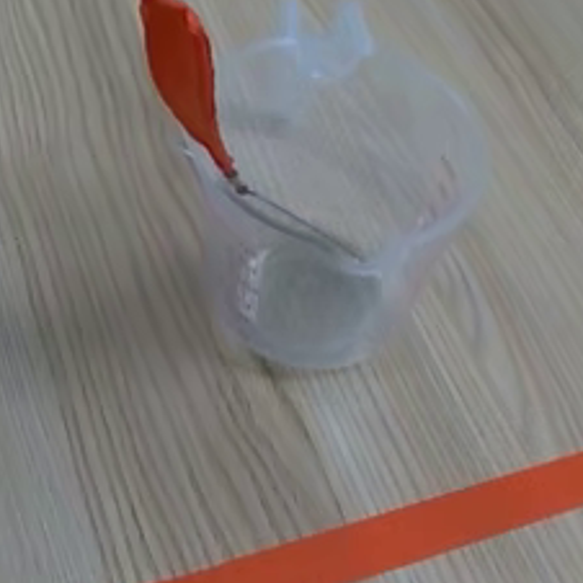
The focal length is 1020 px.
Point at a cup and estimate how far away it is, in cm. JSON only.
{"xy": [346, 132], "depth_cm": 44.6}
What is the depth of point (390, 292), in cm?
33.5
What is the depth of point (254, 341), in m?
0.35
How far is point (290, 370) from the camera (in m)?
0.37
